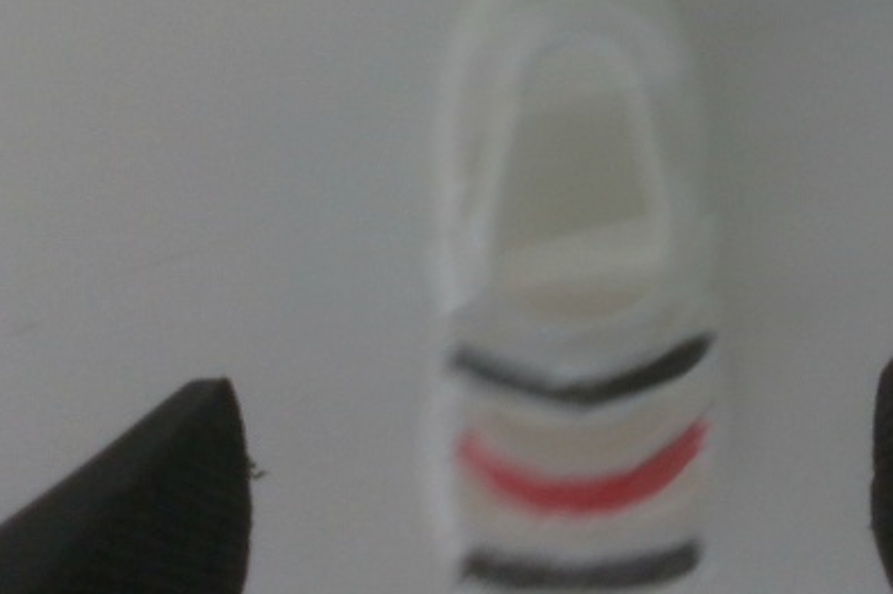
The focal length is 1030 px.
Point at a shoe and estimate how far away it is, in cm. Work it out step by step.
Position in the image: (572, 240)
Edge pixels: (436, 265), (709, 269)
Size in pixels = √((709 - 436)² + (269 - 265)²) = 273 px
Physical size ≈ 5.3 cm
Depth = focal length × physical size / size in pixels = 1030 × 5.3 / 273 = 20.0 cm
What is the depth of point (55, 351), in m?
0.199
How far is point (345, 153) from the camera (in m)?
0.195
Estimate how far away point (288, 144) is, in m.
0.195
